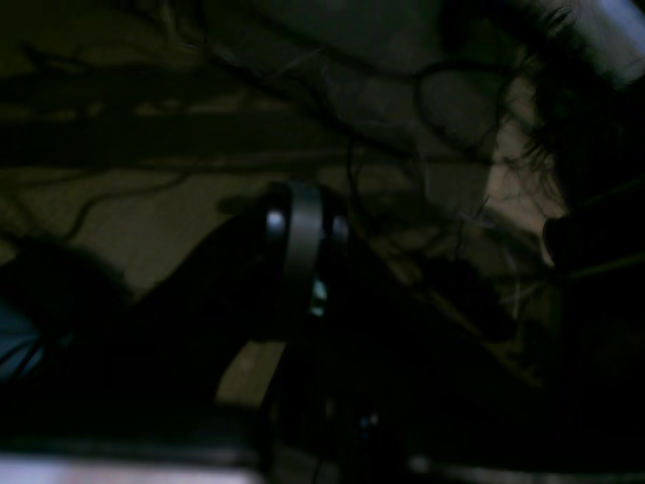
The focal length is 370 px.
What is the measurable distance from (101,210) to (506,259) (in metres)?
1.096

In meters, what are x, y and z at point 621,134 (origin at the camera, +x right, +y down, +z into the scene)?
(1.069, -0.385, 1.403)

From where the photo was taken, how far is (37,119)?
0.720m

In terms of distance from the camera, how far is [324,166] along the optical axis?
3.260 feet

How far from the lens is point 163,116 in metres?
0.845

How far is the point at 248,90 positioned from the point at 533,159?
43.01 inches

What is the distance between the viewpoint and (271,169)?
0.919 meters

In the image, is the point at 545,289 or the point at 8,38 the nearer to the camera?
the point at 8,38

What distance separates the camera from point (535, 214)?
130.4cm

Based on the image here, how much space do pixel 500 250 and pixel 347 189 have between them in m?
0.522

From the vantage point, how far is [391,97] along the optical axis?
1.228 m

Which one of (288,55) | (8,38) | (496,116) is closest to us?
(8,38)

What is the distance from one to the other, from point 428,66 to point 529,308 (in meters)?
0.913

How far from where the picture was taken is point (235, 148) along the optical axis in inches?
35.24

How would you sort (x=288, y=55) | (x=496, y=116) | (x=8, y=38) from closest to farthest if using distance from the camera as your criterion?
(x=8, y=38)
(x=288, y=55)
(x=496, y=116)

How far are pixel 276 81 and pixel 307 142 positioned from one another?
0.212 m

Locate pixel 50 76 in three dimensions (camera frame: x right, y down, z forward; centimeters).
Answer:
(-60.7, -37.0, 76.3)

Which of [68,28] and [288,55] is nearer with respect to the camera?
[68,28]

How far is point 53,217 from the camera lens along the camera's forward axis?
667 millimetres

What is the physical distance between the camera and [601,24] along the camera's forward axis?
5.768 feet

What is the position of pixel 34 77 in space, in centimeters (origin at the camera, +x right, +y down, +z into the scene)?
(-63.4, -36.3, 74.7)

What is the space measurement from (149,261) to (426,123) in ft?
3.210

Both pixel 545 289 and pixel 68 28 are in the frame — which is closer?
pixel 68 28
